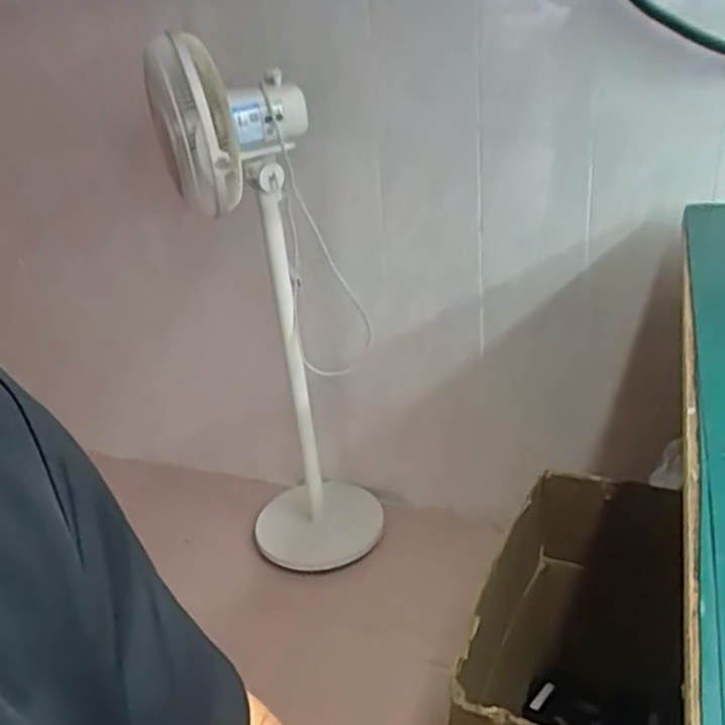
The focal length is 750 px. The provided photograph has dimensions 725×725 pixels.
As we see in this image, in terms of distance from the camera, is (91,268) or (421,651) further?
(91,268)

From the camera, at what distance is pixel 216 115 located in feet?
3.78

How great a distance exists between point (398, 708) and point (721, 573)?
1153 mm

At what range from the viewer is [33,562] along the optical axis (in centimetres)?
23.8

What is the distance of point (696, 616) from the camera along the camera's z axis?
45.4 centimetres

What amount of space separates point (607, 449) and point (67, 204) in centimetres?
137.7

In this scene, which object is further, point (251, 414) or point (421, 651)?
point (251, 414)

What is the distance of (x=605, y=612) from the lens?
1.17 metres

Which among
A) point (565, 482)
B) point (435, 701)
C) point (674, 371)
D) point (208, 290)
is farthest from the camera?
point (208, 290)

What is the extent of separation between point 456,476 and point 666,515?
2.803 feet

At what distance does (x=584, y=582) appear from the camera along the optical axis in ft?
3.81

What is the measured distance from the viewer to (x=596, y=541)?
3.678ft

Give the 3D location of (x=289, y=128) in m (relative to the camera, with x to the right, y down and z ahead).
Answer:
(-0.126, -0.401, 1.291)

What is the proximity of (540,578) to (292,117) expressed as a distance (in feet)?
2.87

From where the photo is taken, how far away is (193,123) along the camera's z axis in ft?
3.84

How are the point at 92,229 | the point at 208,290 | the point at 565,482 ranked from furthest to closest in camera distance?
the point at 92,229 → the point at 208,290 → the point at 565,482

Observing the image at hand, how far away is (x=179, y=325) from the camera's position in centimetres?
173.7

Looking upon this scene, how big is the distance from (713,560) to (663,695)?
782 mm

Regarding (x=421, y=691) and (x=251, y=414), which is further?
(x=251, y=414)

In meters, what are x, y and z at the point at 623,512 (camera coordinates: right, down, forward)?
(0.374, 0.215, 1.076)

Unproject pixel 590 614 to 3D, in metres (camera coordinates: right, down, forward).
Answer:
(0.360, 0.398, 1.187)

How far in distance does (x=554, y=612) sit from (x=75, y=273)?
1.37 metres

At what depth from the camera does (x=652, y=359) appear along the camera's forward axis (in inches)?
50.75
